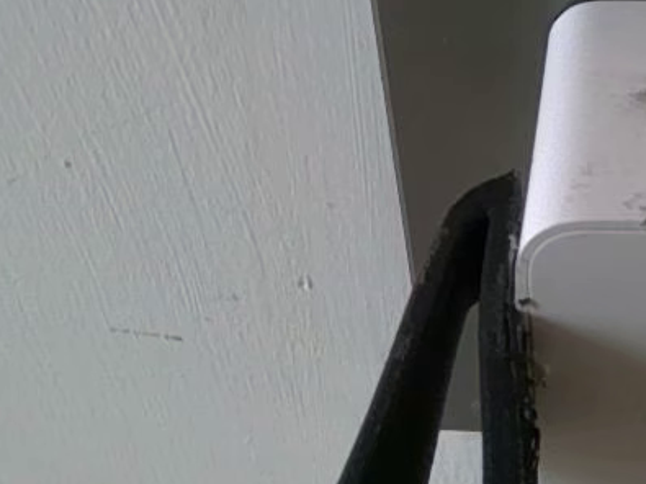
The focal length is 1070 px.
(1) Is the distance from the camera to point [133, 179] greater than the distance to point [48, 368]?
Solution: no
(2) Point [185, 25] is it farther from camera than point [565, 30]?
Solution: yes
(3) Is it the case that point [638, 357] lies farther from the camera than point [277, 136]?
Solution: no
